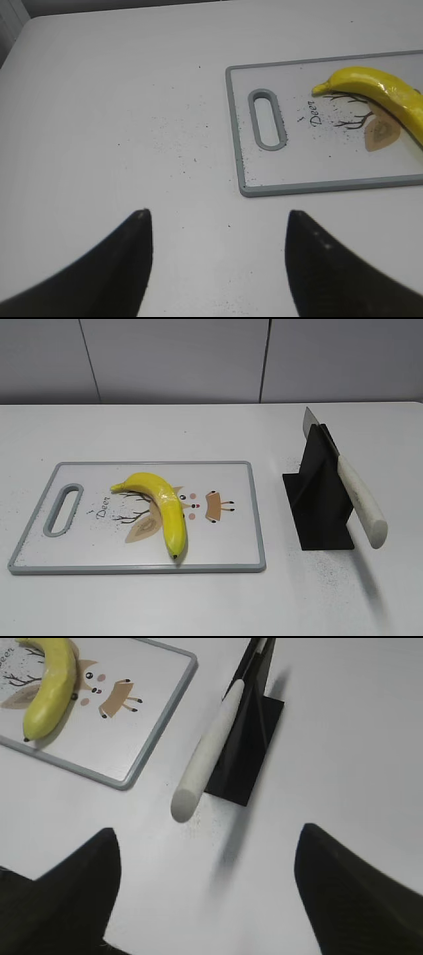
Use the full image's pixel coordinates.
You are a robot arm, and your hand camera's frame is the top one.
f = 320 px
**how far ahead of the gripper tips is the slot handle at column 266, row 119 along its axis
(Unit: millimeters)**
326 millimeters forward.

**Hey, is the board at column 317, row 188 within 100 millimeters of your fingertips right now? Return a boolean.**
false

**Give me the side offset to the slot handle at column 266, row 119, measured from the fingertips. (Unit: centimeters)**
6.8 centimeters to the right, more or less.

